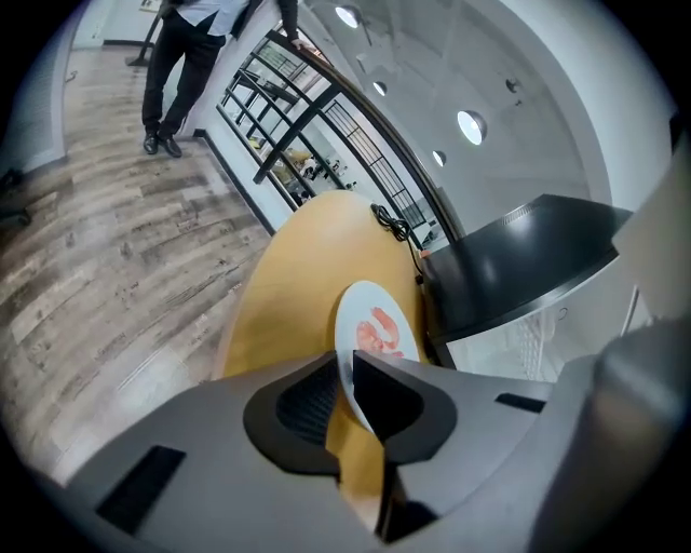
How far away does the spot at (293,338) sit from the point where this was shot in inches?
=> Around 3.8 in
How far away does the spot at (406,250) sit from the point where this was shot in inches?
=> Around 18.6 in
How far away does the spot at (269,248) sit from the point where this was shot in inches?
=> Around 4.4 in
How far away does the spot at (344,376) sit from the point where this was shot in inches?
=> Around 4.3 in
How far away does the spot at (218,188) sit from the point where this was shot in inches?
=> Around 33.1 in
